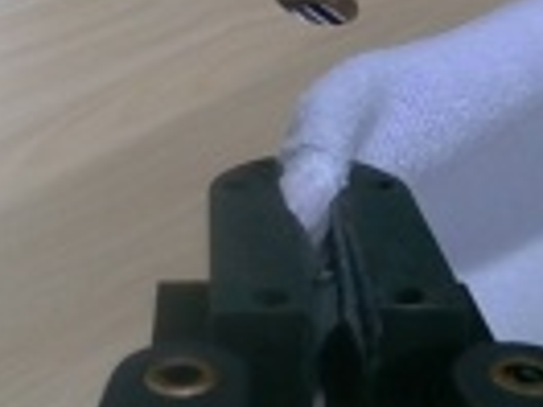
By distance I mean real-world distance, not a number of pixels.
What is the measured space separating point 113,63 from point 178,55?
0.03 m

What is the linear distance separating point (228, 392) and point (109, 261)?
280mm

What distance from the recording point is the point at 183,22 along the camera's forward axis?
46.0 cm

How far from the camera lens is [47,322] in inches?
12.50

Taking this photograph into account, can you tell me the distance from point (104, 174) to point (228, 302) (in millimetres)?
303

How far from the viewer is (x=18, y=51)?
0.42 m

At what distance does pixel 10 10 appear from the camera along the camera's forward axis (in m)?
0.43

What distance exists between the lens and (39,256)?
1.104 ft

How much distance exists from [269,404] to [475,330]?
0.02 metres

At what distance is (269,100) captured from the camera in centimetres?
43.3

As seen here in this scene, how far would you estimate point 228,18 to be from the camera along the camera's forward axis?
1.548ft

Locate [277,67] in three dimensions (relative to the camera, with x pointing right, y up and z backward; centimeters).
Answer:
(0.2, 6.9, -45.3)

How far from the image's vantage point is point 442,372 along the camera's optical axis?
7.7cm

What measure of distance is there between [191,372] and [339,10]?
450 mm

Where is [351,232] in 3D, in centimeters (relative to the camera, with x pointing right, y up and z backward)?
(0.8, -0.3, -9.1)

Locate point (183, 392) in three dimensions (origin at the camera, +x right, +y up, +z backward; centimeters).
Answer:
(-0.7, -1.5, -7.0)

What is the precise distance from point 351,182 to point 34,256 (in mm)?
253

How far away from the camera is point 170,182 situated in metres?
0.38
